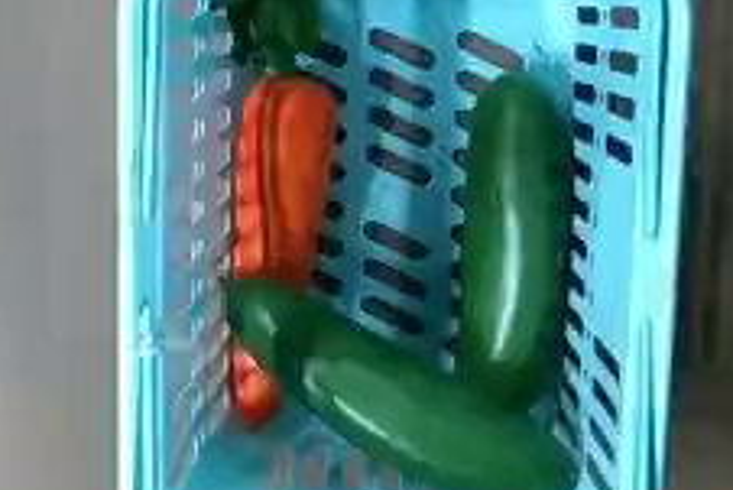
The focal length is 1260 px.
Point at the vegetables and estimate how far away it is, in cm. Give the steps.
Location: (510, 241)
Endpoints: (461, 238), (568, 241)
Size in pixels = √((568 - 461)² + (241 - 238)²) = 107 px
Actual size ≈ 4.7 cm
Depth = focal length × actual size / size in pixels = 1260 × 4.7 / 107 = 55.3 cm
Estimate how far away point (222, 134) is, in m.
0.55
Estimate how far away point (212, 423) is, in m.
0.56
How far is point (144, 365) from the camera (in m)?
0.46
